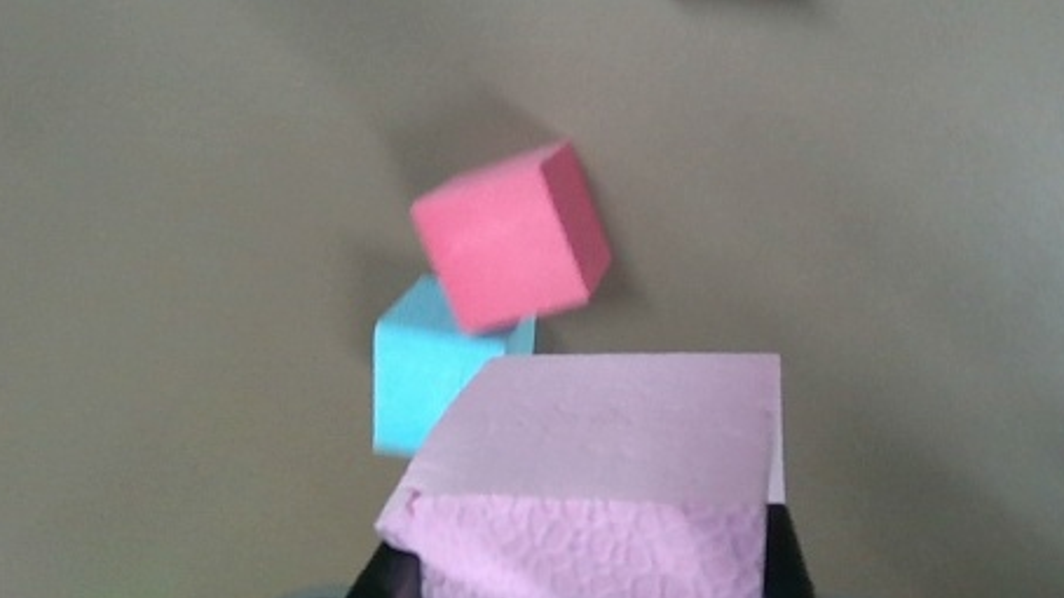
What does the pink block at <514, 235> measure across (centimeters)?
I'd estimate 7.6 cm.
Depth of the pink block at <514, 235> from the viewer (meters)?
I'd estimate 0.376 m.
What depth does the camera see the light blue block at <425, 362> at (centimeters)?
Its depth is about 39.6 cm.
